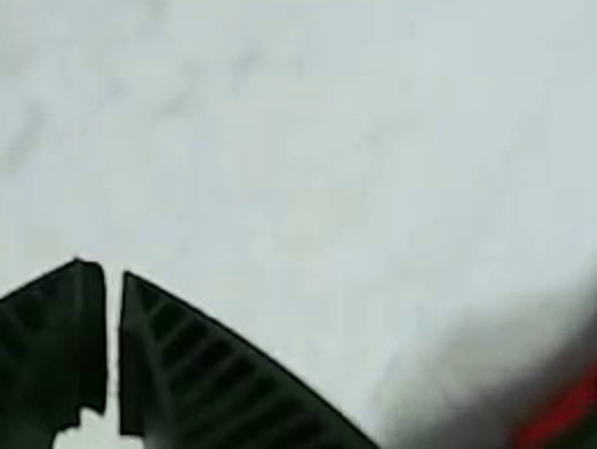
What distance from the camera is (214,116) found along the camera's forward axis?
0.828 feet

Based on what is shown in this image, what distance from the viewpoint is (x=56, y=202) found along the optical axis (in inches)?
9.37

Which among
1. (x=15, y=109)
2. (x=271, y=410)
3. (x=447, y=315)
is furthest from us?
(x=447, y=315)

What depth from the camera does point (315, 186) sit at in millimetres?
265

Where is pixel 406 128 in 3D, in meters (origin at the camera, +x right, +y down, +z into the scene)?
(0.028, -0.025, 0.274)

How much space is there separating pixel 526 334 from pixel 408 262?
41 mm

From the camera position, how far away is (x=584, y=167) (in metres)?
0.297

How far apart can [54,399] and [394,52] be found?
6.82 inches

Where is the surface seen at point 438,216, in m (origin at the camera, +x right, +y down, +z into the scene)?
(0.036, -0.002, 0.279)

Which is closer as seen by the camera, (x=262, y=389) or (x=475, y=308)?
(x=262, y=389)

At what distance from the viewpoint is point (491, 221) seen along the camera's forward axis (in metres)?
0.286

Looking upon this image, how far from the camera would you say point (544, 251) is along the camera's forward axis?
293 mm

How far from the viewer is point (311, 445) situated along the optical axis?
103mm

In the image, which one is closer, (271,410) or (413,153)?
(271,410)

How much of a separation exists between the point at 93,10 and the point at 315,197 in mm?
73

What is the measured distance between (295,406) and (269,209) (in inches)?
6.00

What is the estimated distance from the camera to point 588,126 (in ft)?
0.974

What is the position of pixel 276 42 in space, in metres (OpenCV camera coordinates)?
(-0.005, -0.045, 0.258)

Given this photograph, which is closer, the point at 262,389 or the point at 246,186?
the point at 262,389

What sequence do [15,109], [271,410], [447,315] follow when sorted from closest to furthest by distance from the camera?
1. [271,410]
2. [15,109]
3. [447,315]

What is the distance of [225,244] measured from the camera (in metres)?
0.256

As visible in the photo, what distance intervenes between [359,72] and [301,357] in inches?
2.89

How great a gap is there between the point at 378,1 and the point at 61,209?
0.097 m
